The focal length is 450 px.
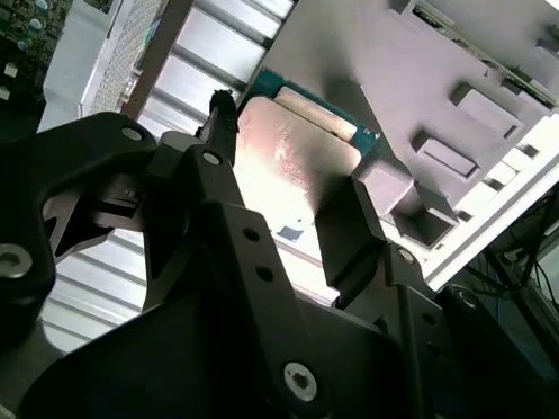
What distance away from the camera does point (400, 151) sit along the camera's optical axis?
38.2cm

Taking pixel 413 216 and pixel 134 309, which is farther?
pixel 134 309

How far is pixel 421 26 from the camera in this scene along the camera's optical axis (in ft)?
1.07

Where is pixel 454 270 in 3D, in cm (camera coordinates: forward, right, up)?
(46.7, 17.8, -6.2)

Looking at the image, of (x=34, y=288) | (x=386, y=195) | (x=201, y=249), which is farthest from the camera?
(x=386, y=195)

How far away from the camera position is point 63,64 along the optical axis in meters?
0.17

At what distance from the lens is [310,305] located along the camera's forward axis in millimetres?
90

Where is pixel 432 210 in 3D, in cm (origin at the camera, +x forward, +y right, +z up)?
(37.0, 12.4, 0.0)

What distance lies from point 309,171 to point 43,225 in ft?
0.32

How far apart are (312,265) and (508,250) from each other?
1.21 m

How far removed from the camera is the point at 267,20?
12.77 inches

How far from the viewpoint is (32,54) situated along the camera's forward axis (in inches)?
12.24

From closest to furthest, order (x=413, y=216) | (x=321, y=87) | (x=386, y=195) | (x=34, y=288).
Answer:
(x=34, y=288), (x=386, y=195), (x=321, y=87), (x=413, y=216)

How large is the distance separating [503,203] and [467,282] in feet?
4.30

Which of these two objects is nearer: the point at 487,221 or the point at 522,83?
the point at 522,83

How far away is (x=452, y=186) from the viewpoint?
403 mm

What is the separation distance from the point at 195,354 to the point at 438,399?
42 millimetres

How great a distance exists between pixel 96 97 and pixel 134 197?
12.3 centimetres

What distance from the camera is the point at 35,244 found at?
69 mm

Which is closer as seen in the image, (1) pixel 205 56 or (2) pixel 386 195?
(2) pixel 386 195

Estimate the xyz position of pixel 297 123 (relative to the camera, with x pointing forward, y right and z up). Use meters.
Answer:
(0.144, 0.006, 0.028)

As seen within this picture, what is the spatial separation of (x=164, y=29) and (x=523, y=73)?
0.870 feet

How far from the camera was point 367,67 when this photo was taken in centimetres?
34.1
